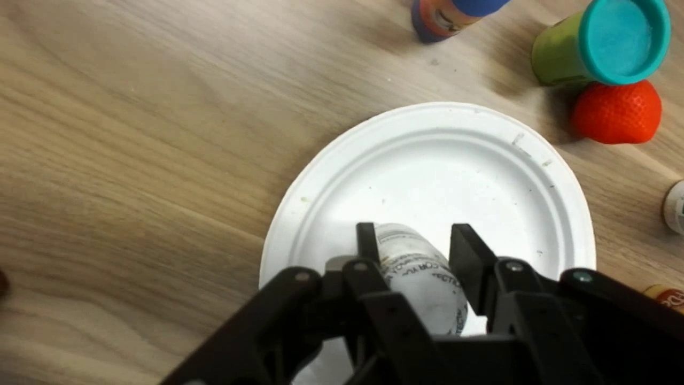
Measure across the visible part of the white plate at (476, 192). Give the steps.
Actual size ≈ 18.6 cm
Edges: (283, 197), (580, 187)
Size in the image = √((580 - 283)² + (197 - 187)²) = 297 px
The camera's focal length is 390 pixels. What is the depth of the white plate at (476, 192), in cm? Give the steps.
Distance from the camera = focal length × actual size / size in the image = 390 × 18.6 / 297 = 24.4 cm
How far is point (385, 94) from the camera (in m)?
0.241
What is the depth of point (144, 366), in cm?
23.8
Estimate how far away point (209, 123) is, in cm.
22.6
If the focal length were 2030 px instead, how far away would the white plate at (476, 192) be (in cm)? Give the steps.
Distance from the camera = focal length × actual size / size in the image = 2030 × 18.6 / 297 = 127.1 cm
